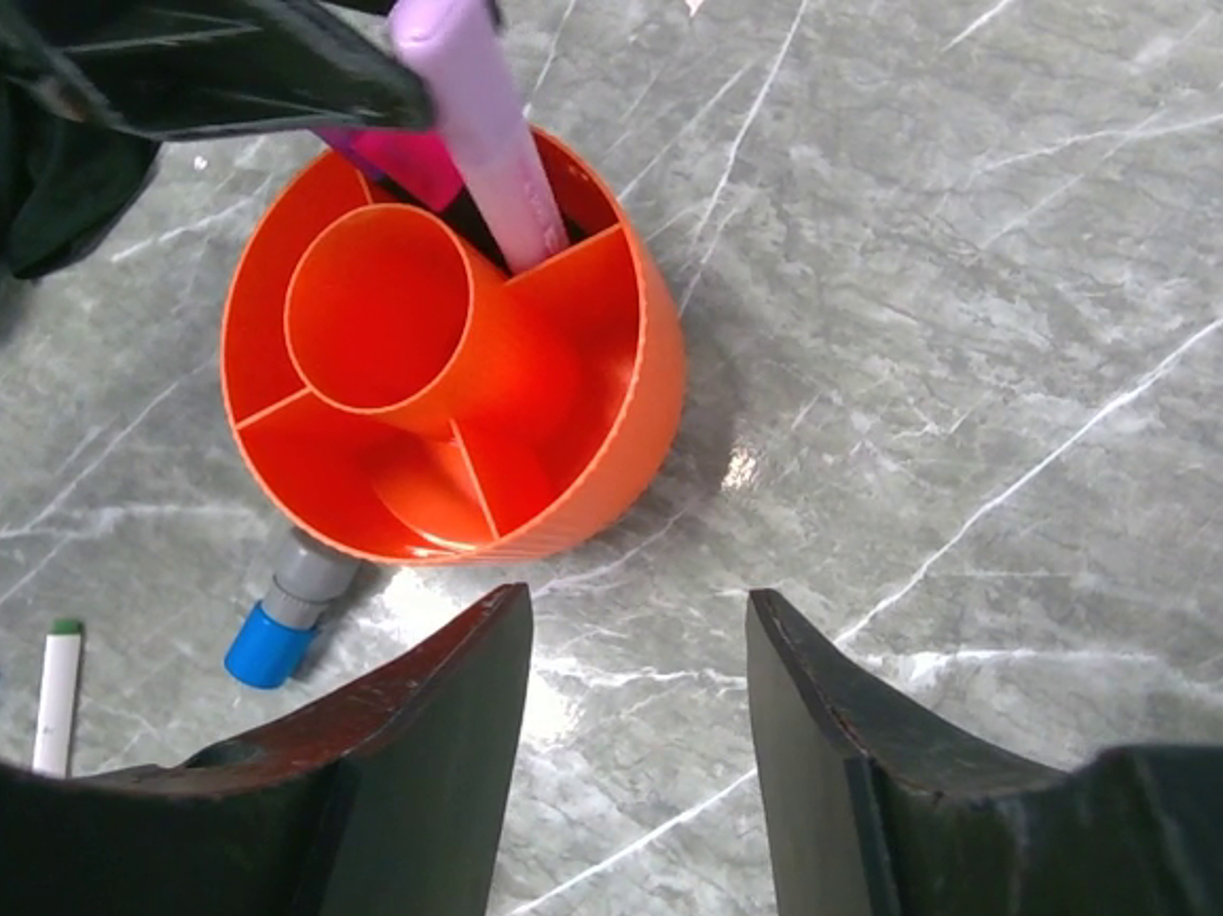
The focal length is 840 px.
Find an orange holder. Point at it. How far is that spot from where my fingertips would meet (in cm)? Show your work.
Where the fingertips would meet: at (633, 606), depth ≈ 14.9 cm
Orange holder: at (439, 411), depth ≈ 24.7 cm
Forward = object depth - fingertip depth = 24.7 - 14.9 = 9.8 cm
Right of the fingertips ≈ -6.1 cm
Down from the fingertips ≈ -4.6 cm
Distance = sqrt(forward^2 + right^2 + down^2) = sqrt(9.8^2 + (-6.1)^2 + (-4.6)^2) = 12.4 cm
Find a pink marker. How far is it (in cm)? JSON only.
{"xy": [447, 43], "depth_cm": 17.4}
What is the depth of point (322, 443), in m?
0.299
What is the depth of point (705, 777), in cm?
32.6
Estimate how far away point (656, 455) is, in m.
0.291
